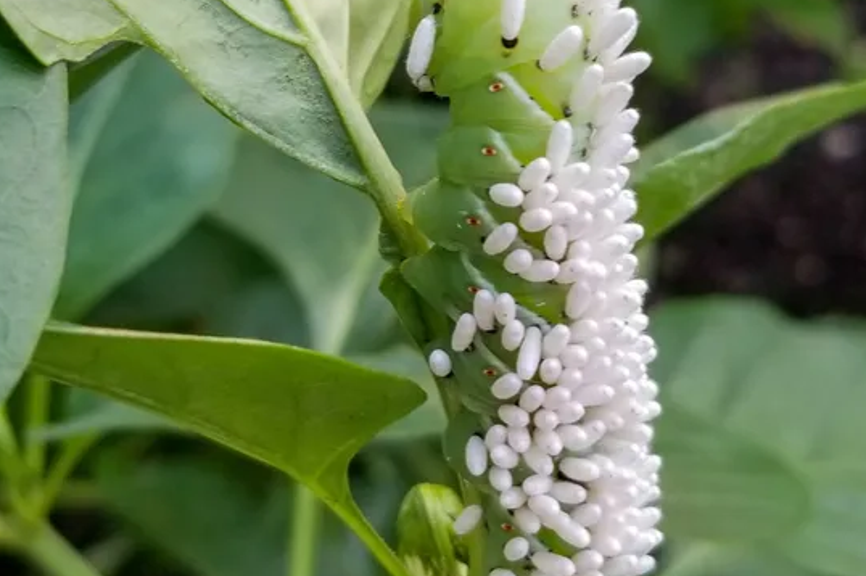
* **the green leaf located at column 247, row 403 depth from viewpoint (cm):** 18
